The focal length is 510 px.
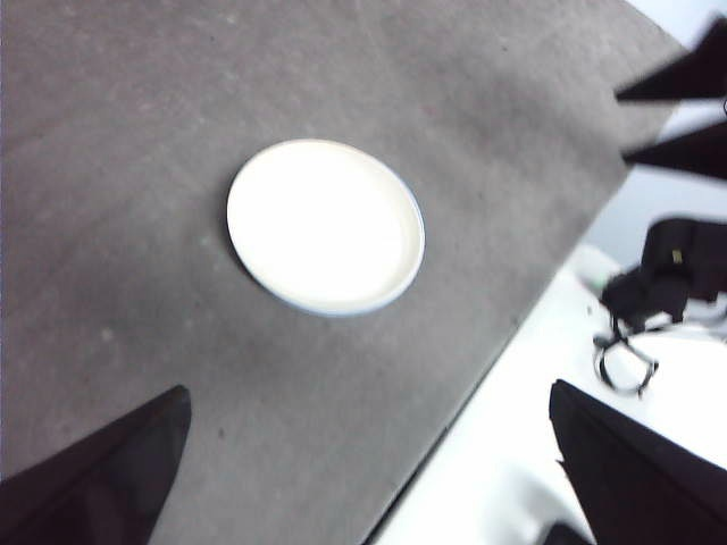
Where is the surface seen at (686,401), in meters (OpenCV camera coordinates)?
(0.344, 0.141, 0.567)

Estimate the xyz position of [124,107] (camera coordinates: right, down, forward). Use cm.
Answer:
(-26.7, -17.9, 55.8)

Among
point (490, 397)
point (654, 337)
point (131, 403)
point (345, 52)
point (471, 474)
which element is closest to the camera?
point (131, 403)

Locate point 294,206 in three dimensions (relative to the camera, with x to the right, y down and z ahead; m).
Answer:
(-0.082, -0.071, 0.548)

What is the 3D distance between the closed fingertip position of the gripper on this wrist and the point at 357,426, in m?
0.375

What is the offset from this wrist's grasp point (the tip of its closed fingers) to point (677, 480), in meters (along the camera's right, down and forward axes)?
(0.045, 0.002, -0.045)

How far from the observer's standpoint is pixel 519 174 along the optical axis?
65.2 centimetres

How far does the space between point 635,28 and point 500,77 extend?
11.77 inches

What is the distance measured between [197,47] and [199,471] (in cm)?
47.4

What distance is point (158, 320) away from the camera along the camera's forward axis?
47.6 cm

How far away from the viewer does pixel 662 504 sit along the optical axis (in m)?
0.081

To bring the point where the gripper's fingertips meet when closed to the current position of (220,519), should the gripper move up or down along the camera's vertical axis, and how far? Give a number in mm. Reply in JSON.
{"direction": "down", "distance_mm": 173}

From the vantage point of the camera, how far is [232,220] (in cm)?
50.5

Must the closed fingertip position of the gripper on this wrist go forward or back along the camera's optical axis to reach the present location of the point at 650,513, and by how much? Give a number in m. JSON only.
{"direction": "back", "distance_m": 0.039}

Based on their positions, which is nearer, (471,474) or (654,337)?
(471,474)

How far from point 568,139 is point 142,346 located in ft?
1.901

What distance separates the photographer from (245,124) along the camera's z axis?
588 millimetres

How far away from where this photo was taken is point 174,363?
0.464 metres

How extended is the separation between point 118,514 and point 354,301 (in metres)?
0.424

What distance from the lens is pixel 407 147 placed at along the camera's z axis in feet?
2.064

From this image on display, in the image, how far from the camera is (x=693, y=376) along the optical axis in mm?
582

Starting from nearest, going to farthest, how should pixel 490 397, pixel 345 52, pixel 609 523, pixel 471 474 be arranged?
pixel 609 523 < pixel 471 474 < pixel 490 397 < pixel 345 52

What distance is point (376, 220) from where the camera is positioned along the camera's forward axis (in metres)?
0.565

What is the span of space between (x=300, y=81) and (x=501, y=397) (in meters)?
0.435

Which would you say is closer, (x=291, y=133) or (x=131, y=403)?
(x=131, y=403)

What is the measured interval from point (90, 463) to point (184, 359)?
1.321 ft
